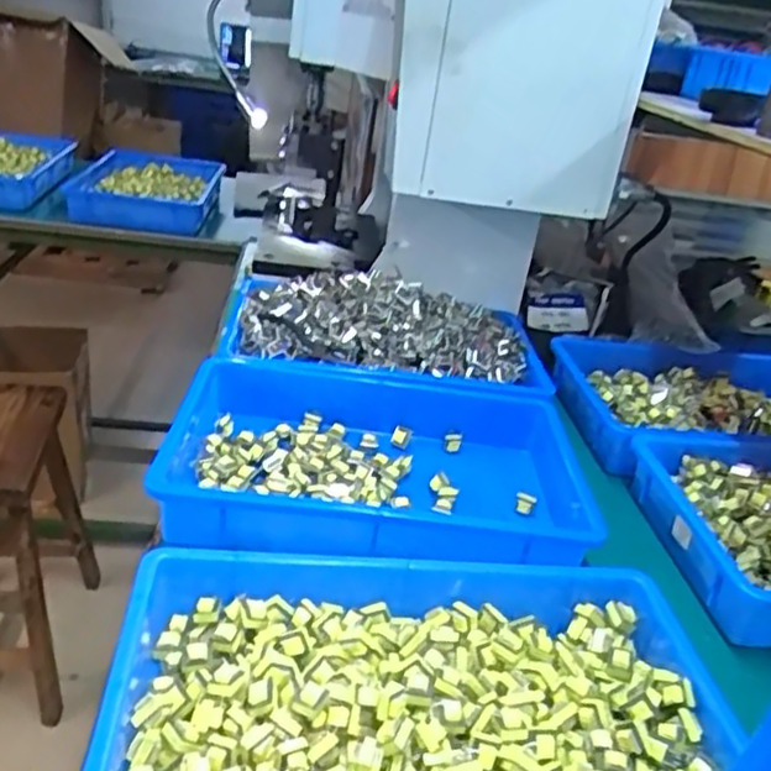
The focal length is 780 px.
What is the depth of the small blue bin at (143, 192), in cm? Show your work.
Edge pixels: (63, 183), (217, 202)
Actual span ≈ 30.7 cm
Apparent span = sqrt((217 - 63)^2 + (202 - 183)^2) = 155 px
Depth = focal length * actual span / apparent span = 780 * 30.7 / 155 = 154.5 cm
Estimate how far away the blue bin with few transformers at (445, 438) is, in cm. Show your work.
Edge pixels: (145, 473), (594, 497)
Actual span ≈ 41.8 cm
Apparent span = sqrt((594 - 145)^2 + (497 - 473)^2) = 450 px
Depth = focal length * actual span / apparent span = 780 * 41.8 / 450 = 72.5 cm
